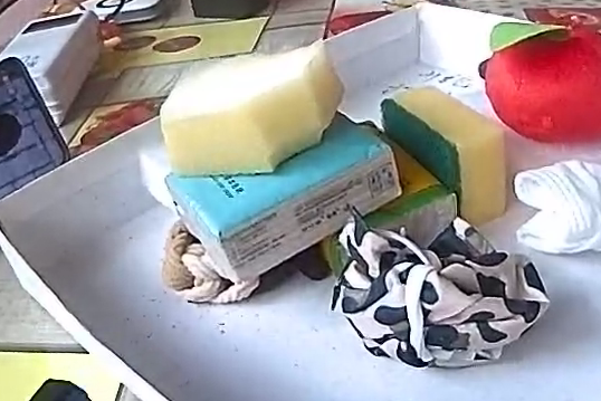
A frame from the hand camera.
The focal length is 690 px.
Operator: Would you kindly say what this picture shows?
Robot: The picture shows a white tray holding a cluttered group of soft household items, such as sponges, packs and patterned fabric.
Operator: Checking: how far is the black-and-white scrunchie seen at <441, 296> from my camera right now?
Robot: 20.2 centimetres
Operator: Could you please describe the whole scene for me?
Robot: A shallow white tray holds a pile of small household items, including pale yellow sponges, a teal pack, a yellow and green pack, a braided rope and a bundle of black-and-white patterned fabric. A red, fruit-like object with a green leaf and a white cloth item sit towards the right. Around the tray is a surface with a colourful pattern, with a few other items resting on it.
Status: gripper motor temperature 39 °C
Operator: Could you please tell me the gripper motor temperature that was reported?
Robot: The reported gripper motor temperature is 39 °C.
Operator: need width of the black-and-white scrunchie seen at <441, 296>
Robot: 6.8 centimetres
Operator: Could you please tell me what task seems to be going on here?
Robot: It looks like assorted household items are being sorted or picked up from a white tray.
